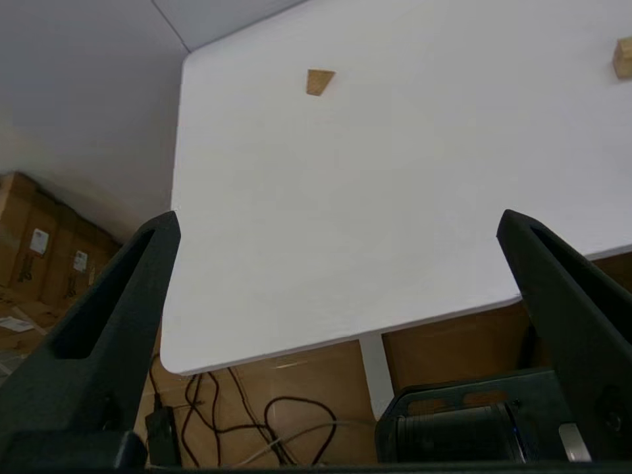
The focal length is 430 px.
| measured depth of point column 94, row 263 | 1267 millimetres. |
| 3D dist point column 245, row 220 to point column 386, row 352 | 767 millimetres. |
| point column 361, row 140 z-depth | 543 millimetres. |
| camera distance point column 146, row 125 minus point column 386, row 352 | -231 millimetres. |
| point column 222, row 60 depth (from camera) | 738 millimetres. |
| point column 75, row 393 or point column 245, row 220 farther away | Point column 245, row 220. |
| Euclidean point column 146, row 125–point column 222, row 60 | 302 millimetres. |
